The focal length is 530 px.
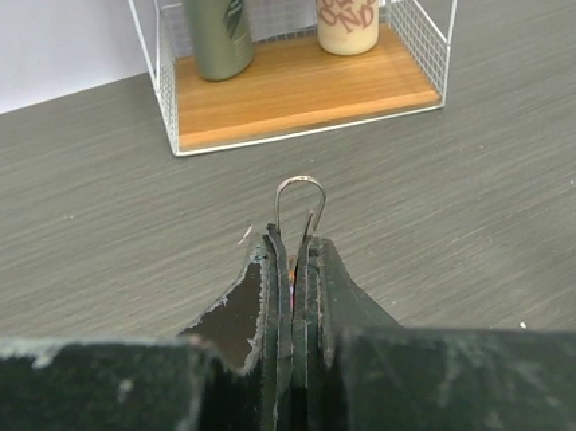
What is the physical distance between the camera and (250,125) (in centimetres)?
56.4

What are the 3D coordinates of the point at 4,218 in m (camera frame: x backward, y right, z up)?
(-0.521, -0.275, -0.002)

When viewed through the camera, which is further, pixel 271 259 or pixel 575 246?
pixel 575 246

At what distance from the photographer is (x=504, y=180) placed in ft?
1.604

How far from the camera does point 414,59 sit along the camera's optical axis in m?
0.621

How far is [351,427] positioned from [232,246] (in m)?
0.437

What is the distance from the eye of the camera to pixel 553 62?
0.615 meters

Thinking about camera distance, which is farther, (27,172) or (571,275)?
(27,172)

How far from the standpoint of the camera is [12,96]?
0.659 meters

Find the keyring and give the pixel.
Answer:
[301,179]

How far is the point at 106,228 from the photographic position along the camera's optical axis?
1.631 ft

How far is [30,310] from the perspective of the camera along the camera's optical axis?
44.3 cm

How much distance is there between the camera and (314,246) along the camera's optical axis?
12.9cm

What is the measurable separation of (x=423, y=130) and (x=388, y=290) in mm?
206

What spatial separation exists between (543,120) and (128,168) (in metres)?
0.440

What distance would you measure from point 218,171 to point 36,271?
0.617 feet

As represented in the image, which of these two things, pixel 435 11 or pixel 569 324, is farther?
pixel 435 11

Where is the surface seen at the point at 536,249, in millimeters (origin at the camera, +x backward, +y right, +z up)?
(-433, 207, -28)
